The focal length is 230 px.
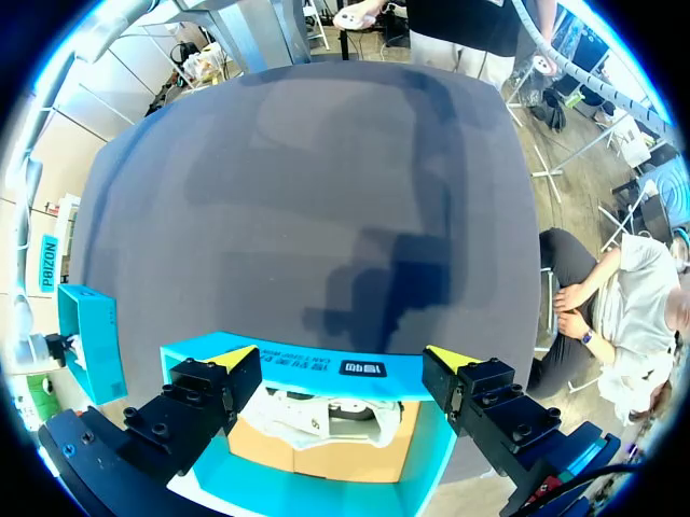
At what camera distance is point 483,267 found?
32.9 centimetres

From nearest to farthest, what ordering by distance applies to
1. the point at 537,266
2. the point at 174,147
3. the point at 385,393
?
the point at 385,393 < the point at 537,266 < the point at 174,147

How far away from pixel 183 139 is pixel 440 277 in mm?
661

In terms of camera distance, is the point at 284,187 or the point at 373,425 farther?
the point at 284,187

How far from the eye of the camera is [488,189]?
342 mm

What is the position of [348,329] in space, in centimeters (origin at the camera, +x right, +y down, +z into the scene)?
(0.8, 9.9, 33.6)

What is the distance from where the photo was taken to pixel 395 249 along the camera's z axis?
34.4 cm

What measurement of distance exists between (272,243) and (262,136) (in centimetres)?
23.1

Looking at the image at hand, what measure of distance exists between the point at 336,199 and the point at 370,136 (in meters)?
0.143

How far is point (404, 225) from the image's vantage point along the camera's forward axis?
347 mm

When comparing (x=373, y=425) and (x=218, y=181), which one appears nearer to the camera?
(x=373, y=425)

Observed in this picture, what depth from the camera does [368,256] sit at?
13.62 inches

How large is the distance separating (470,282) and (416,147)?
0.256 m

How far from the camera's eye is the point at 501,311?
0.318 m

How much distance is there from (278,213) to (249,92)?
36.6 centimetres

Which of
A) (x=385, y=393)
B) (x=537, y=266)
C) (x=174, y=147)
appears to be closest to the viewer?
(x=385, y=393)

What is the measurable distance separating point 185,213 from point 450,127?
1.859 feet

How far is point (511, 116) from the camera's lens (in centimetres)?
35.6

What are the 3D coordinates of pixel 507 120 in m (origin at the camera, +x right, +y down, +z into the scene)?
(0.392, -0.344, 0.355)

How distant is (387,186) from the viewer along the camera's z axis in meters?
0.355

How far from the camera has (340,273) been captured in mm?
347

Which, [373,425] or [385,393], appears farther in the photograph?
[373,425]

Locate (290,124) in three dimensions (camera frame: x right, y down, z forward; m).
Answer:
(-0.105, -0.278, 0.385)
